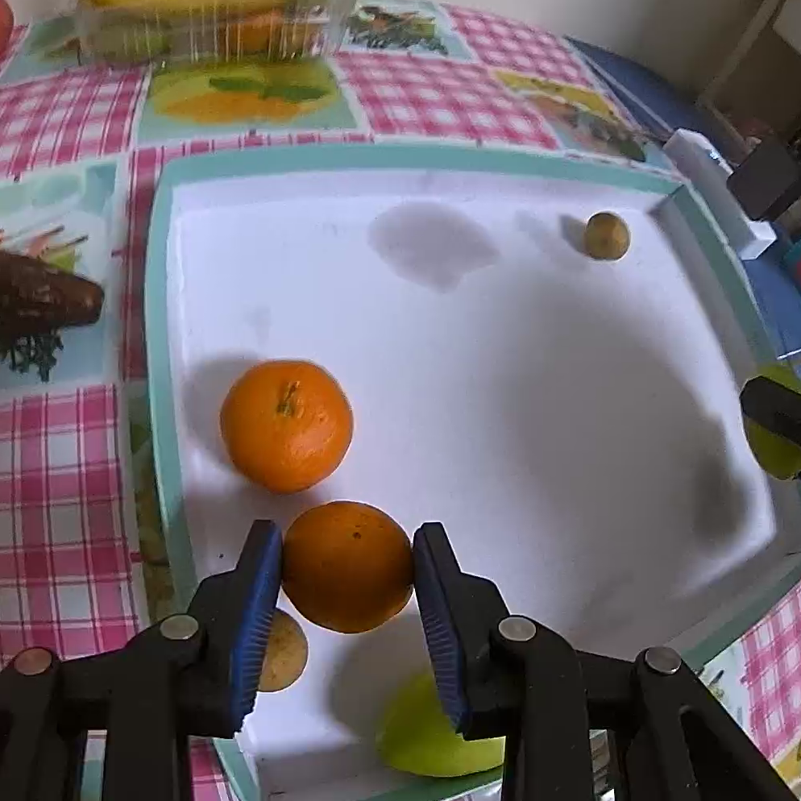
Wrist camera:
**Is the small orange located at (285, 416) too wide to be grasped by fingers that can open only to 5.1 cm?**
No.

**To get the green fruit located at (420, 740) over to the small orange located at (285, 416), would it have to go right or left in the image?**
left

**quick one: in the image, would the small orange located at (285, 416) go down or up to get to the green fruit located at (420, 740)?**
down

